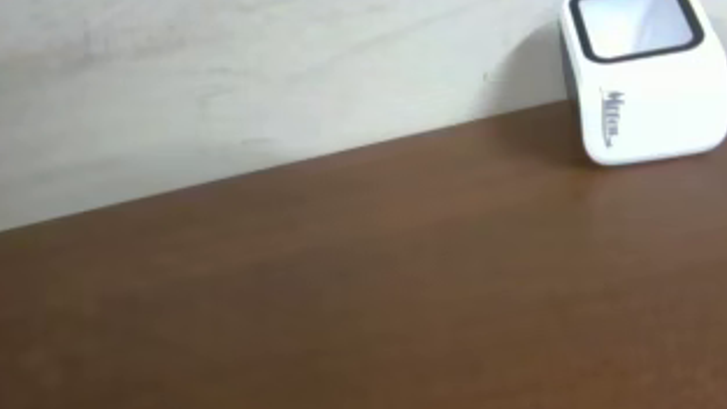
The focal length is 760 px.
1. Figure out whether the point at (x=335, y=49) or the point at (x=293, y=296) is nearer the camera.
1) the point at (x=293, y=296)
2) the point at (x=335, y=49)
1
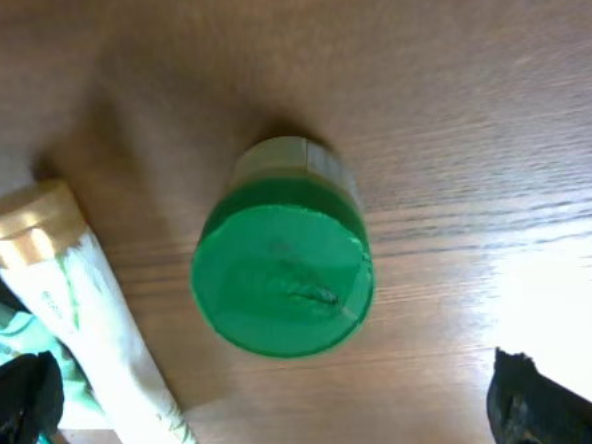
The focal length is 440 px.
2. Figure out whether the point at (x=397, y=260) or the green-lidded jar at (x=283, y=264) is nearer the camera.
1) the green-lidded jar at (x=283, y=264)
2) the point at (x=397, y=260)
1
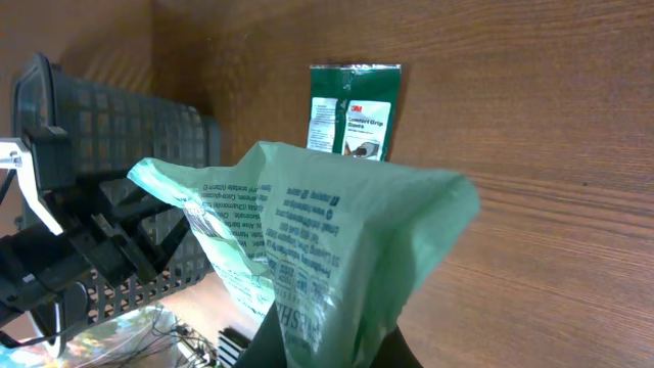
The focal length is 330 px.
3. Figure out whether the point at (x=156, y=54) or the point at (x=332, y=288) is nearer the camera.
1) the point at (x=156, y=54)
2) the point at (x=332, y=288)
2
